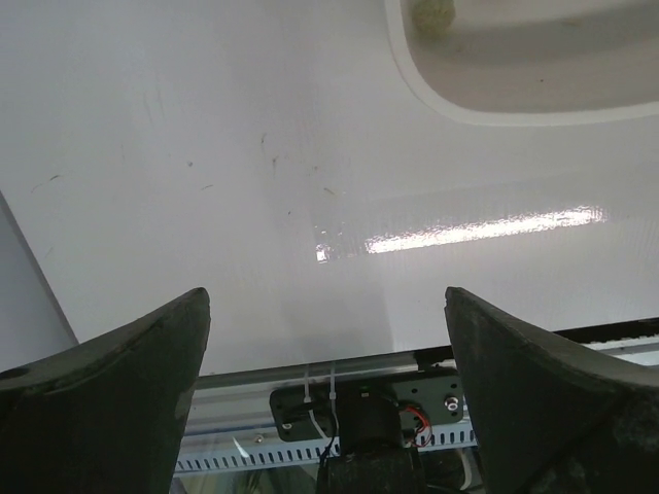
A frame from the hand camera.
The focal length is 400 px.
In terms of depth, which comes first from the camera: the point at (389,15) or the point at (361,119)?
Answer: the point at (389,15)
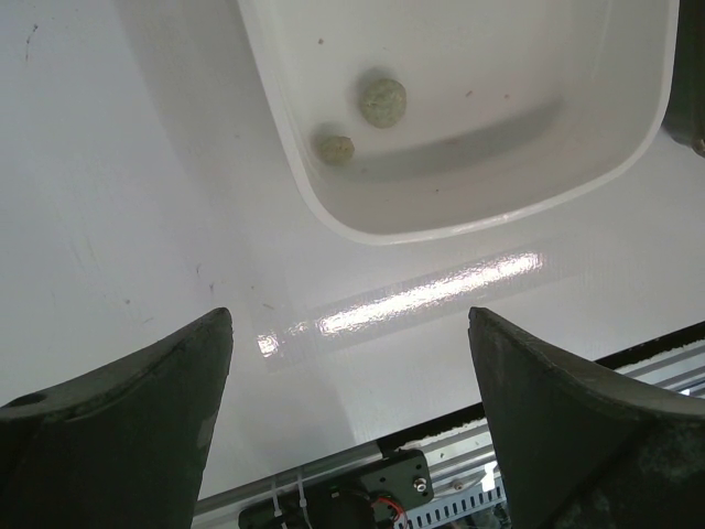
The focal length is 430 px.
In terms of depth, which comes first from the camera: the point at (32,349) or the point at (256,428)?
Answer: the point at (32,349)
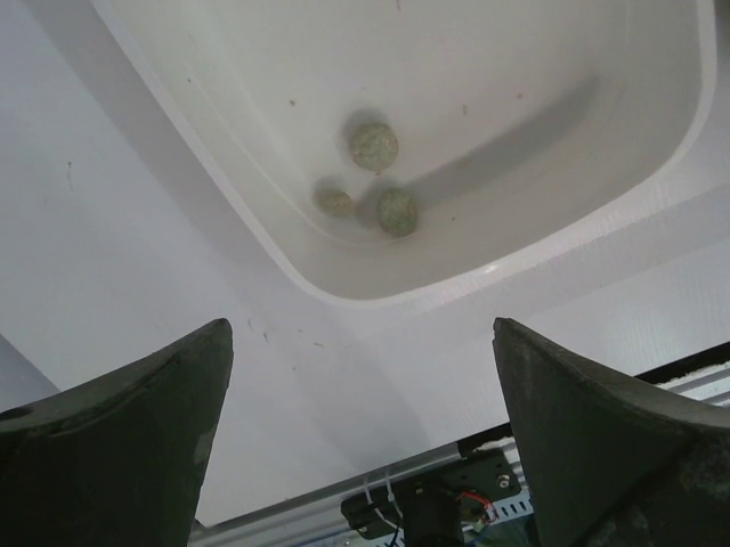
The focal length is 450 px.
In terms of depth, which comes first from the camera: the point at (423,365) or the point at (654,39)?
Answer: the point at (654,39)
